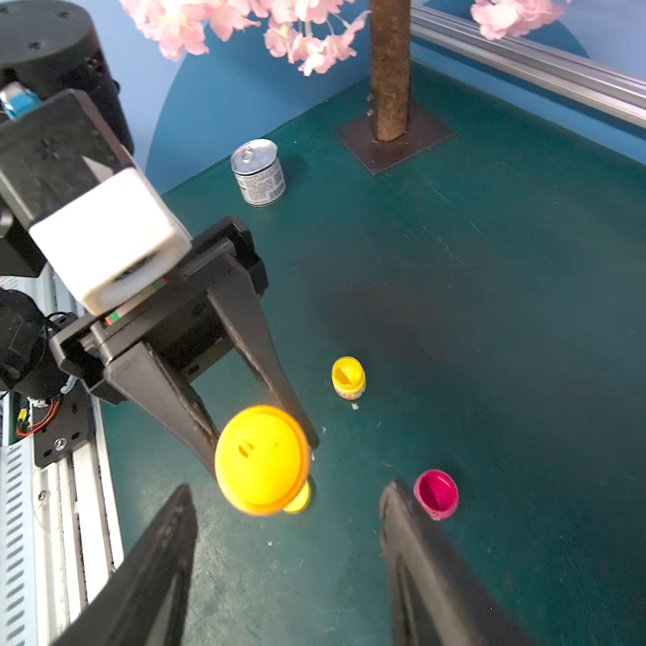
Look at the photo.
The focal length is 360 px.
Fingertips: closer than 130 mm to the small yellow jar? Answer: No.
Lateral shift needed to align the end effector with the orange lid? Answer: Left: 8 mm.
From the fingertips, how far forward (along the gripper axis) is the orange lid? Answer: About 27 mm.
